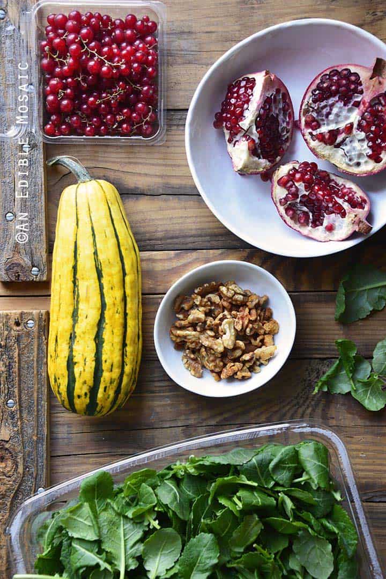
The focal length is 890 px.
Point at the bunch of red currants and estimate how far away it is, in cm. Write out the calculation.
Pixel: (100, 75)
Edge pixels: (78, 11), (117, 134)
Size in pixels = √((117 − 78)² + (134 − 11)²) = 129 px
Real size ≈ 10.6 cm
Distance = focal length × real size ÷ size in pixels = 890 × 10.6 ÷ 129 = 73.1 cm
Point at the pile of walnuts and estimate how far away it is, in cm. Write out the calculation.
Pixel: (223, 331)
Edge pixels: (177, 316), (275, 346)
Size in pixels = √((275 − 177)² + (346 − 316)²) = 102 px
Real size ≈ 8.7 cm
Distance = focal length × real size ÷ size in pixels = 890 × 8.7 ÷ 102 = 75.9 cm
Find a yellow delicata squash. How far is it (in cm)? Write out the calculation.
Pixel: (94, 299)
Edge pixels: (75, 160), (96, 415)
Size in pixels = √((96 − 75)² + (415 − 160)²) = 256 px
Real size ≈ 20.4 cm
Distance = focal length × real size ÷ size in pixels = 890 × 20.4 ÷ 256 = 70.9 cm
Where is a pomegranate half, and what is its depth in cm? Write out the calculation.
Pixel: (256, 122)
Edge pixels: (253, 173), (259, 73)
Size in pixels = √((259 − 253)² + (173 − 73)²) = 100 px
Real size ≈ 8.1 cm
Distance = focal length × real size ÷ size in pixels = 890 × 8.1 ÷ 100 = 72.1 cm
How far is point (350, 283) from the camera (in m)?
0.765
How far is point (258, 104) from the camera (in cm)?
71.2
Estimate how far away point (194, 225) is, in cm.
76.3
